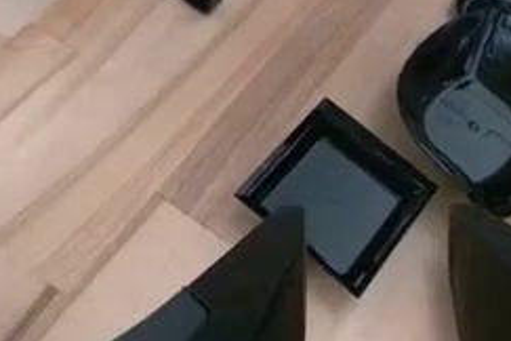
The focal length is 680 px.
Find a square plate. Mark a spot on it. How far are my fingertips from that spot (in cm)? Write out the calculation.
Where the fingertips would meet: at (383, 241), depth ≈ 11.0 cm
Square plate: at (337, 192), depth ≈ 28.4 cm
Ahead = object depth - fingertip depth = 28.4 - 11.0 = 17.4 cm
Right of the fingertips ≈ -0.3 cm
Down from the fingertips ≈ 1.0 cm
Total distance = sqrt(ahead^2 + right^2 + down^2) = sqrt(17.4^2 + (-0.3)^2 + 1.0^2) = 17.4 cm
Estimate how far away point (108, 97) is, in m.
0.288
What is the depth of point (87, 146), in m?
0.276
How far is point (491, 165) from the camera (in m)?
0.289
